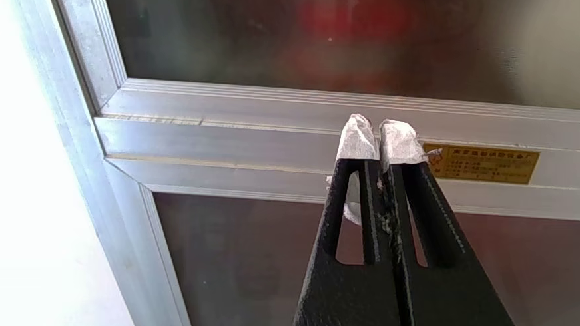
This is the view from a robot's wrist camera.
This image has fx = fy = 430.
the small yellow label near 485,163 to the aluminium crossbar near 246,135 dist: 19.2 centimeters
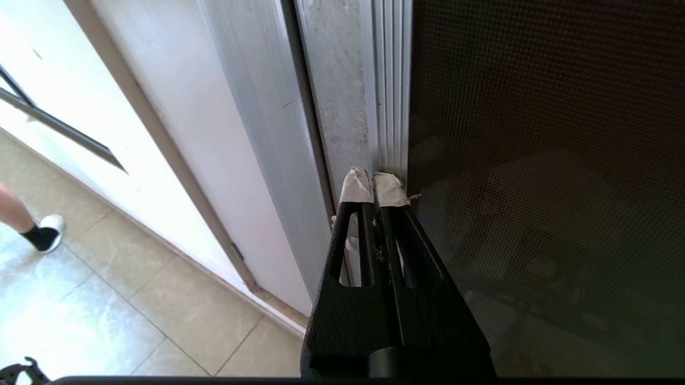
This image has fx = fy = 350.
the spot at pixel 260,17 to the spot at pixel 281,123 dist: 12.2 centimeters
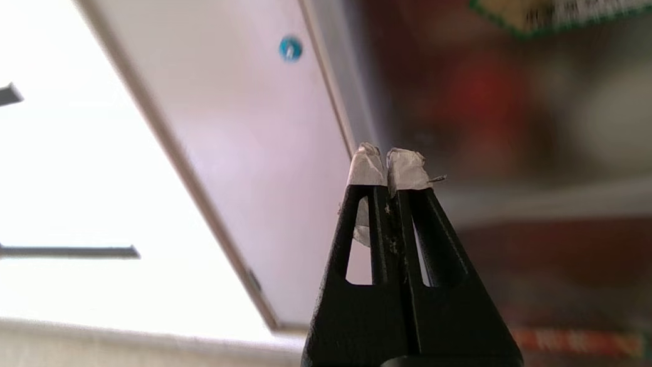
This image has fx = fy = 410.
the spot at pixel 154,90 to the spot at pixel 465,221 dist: 84.6 centimeters
